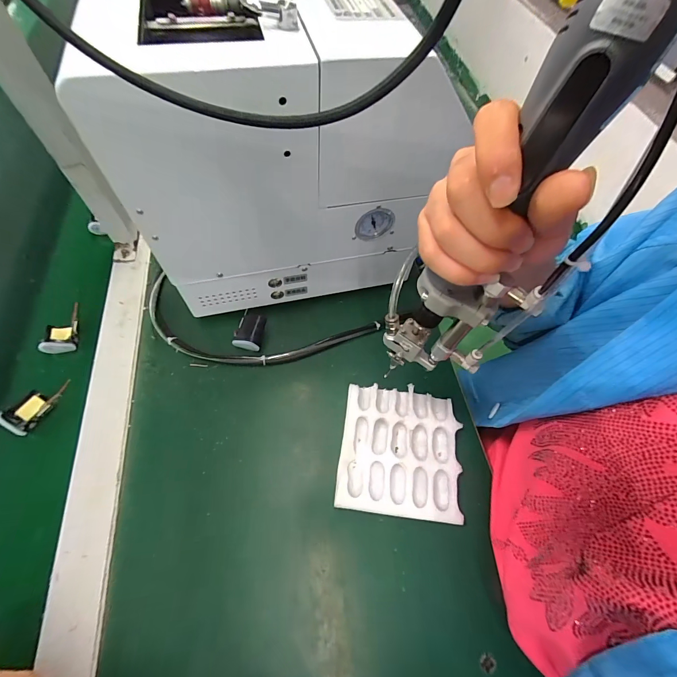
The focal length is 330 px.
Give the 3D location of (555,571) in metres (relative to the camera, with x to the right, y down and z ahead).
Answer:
(0.147, 0.158, 0.224)

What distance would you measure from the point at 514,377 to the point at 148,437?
1.328 ft

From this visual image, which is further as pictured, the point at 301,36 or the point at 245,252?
the point at 245,252

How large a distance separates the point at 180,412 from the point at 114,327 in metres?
0.160

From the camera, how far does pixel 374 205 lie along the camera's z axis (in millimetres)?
344

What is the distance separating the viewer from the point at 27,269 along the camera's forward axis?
49.0 centimetres

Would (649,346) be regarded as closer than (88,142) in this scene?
Yes

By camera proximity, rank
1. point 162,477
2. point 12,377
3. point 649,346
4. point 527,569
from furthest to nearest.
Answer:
point 12,377 → point 162,477 → point 527,569 → point 649,346

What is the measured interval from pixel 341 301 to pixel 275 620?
1.185ft

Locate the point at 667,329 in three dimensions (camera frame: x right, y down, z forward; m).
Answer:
(0.193, -0.005, 0.194)

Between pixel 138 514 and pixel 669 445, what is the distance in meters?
0.436

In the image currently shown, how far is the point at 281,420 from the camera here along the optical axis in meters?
0.388

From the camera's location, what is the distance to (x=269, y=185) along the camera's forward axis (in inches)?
11.60

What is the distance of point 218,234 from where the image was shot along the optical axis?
0.326 m

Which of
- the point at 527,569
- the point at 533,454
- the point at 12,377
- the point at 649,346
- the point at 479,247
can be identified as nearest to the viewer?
the point at 479,247

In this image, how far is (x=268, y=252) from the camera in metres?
0.364

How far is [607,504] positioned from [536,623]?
10.0 centimetres

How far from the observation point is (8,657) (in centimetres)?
27.5

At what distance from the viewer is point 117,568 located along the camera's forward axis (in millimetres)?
306

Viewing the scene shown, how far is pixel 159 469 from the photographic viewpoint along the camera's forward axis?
0.355 metres

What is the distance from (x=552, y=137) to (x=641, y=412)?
18.4cm

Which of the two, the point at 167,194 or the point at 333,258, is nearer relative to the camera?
the point at 167,194

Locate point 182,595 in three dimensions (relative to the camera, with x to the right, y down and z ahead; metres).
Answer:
(-0.144, 0.237, 0.304)
